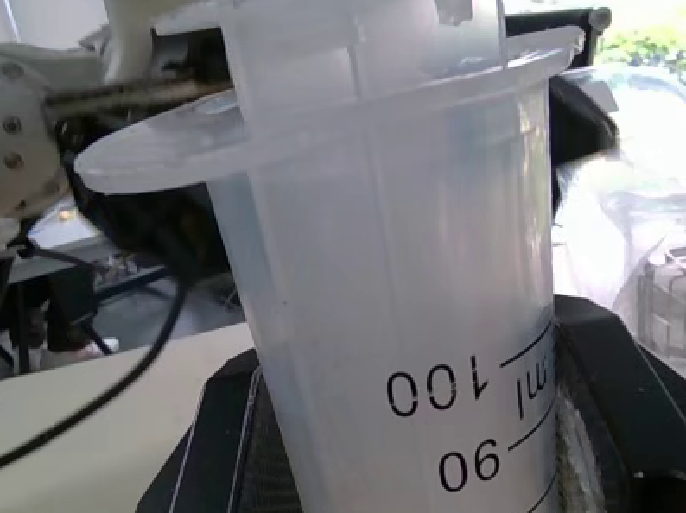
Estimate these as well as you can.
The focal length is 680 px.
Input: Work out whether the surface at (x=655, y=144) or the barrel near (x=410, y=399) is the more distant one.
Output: The surface at (x=655, y=144).
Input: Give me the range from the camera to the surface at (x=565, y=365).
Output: Around 3.1 inches.
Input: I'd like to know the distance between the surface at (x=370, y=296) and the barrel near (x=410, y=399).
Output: Around 0.5 inches.
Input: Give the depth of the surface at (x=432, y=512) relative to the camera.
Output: Around 3.0 inches.
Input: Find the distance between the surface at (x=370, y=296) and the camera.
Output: Around 2.7 inches.
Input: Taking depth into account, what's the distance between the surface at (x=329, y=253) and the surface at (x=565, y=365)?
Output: Around 1.2 inches.
